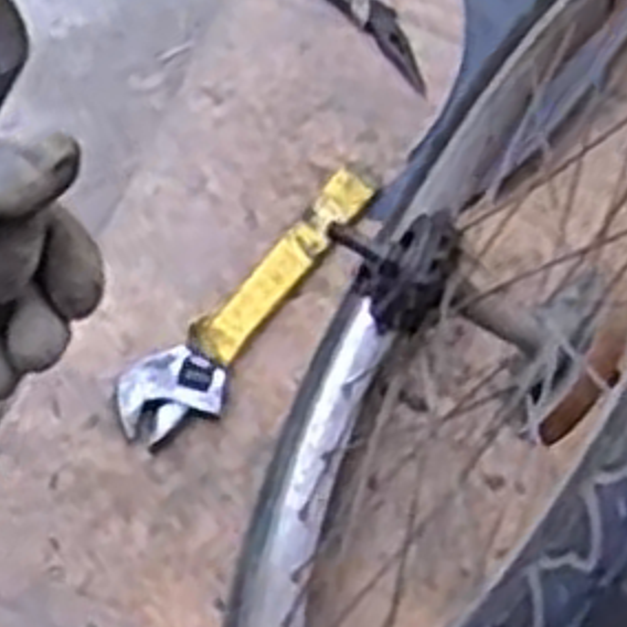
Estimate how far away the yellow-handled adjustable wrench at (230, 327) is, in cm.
94.0
